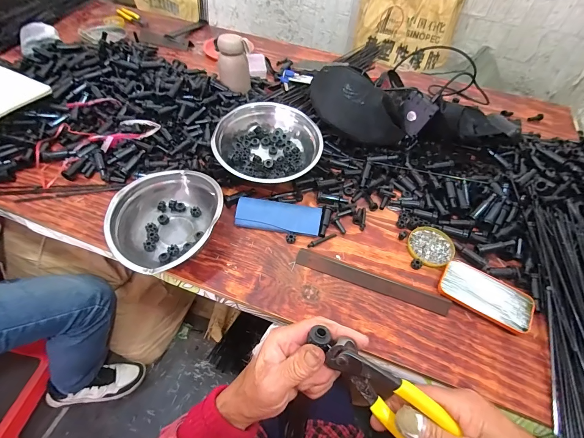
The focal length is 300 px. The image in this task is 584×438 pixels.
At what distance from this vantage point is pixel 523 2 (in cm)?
139.6

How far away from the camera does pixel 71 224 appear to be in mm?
574

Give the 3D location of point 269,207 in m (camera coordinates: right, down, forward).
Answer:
(-0.043, -0.021, 0.584)

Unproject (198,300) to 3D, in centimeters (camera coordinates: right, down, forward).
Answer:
(-39.5, 35.0, 126.7)

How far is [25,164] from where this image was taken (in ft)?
2.15

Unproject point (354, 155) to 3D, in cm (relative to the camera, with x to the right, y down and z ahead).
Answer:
(14.5, -14.5, 70.0)

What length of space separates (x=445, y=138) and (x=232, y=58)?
571mm

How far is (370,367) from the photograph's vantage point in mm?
244

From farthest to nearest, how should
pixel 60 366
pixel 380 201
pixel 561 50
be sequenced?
pixel 561 50
pixel 60 366
pixel 380 201

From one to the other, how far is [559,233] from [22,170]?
1.08 metres

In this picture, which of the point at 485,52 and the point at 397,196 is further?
the point at 485,52

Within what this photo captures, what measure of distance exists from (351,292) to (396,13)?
58.83 inches

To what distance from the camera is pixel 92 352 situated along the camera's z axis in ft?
2.75

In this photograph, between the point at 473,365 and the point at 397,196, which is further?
the point at 397,196

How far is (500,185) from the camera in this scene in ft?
2.05

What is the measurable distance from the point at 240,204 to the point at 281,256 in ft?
0.43

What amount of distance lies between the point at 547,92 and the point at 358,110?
1545 millimetres

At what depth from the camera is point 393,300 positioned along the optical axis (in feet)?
1.64

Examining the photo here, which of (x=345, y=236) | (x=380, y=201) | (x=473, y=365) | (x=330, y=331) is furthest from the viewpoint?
(x=380, y=201)

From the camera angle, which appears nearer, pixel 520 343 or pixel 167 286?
pixel 520 343

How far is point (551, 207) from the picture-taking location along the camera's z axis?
0.60m

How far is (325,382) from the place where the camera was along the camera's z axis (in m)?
0.27

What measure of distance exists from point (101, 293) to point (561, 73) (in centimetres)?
219.9
